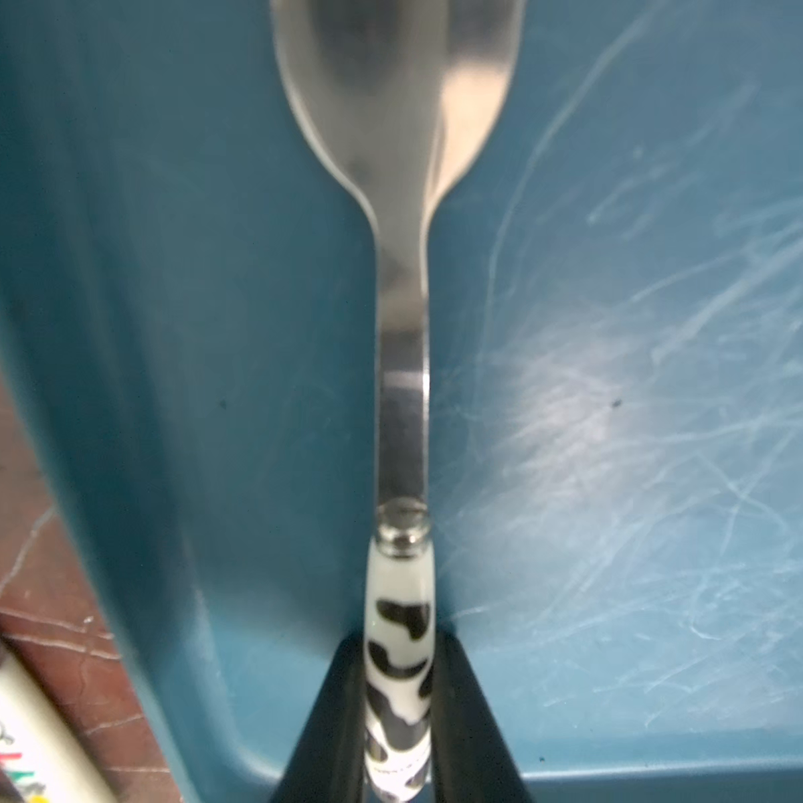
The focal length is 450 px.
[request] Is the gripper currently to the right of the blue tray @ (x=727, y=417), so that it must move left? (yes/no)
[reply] No
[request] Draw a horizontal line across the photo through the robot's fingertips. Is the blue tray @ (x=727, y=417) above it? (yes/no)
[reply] Yes
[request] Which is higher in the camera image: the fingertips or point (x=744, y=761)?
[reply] The fingertips
